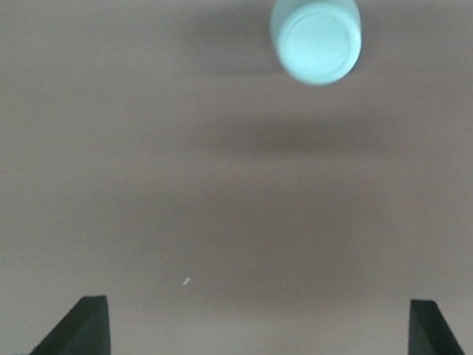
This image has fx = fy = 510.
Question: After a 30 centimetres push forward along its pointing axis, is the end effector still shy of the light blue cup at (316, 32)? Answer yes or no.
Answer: No

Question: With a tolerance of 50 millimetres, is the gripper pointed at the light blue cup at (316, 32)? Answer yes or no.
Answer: No

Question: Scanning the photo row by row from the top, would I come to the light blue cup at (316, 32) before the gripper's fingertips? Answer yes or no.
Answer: Yes

